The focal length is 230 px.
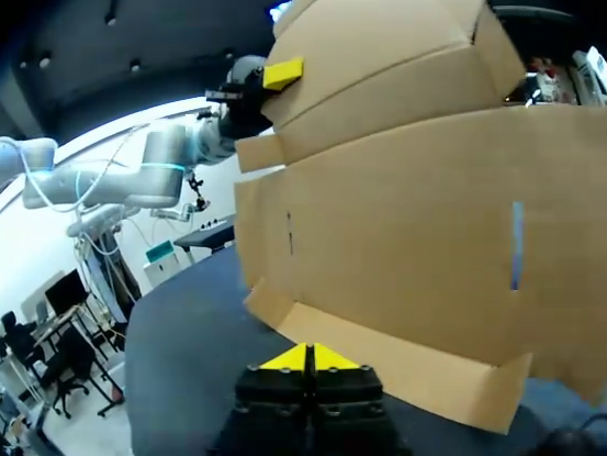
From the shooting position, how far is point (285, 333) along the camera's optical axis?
20.9cm

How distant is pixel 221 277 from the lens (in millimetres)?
443

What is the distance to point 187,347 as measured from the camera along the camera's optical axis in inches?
8.81

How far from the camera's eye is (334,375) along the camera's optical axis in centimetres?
7.5

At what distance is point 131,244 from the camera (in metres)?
2.256

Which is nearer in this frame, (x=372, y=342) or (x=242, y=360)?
(x=372, y=342)

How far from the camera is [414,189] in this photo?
0.130m

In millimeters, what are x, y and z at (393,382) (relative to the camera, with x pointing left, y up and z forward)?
(-59, -99, 117)

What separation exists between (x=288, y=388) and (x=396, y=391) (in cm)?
9.2

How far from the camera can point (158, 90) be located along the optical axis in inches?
96.21

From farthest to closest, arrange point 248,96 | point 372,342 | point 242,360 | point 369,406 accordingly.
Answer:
point 248,96, point 242,360, point 372,342, point 369,406

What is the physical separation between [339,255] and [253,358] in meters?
0.124

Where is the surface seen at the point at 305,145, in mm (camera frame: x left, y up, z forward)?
(-2, 82, 218)

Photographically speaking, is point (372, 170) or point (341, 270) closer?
point (372, 170)

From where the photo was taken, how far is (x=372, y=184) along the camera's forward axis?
15.6 centimetres

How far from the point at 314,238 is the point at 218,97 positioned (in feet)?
0.703

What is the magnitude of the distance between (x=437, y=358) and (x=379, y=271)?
0.256 feet

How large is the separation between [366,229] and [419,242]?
0.045 m

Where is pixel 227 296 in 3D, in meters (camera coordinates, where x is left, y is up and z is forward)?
(0.122, -0.107, 0.343)

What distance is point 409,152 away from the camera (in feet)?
0.419

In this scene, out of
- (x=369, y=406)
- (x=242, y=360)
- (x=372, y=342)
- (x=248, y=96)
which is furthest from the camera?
(x=248, y=96)

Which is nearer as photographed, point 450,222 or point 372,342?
point 450,222

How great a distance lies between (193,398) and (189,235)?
1883mm
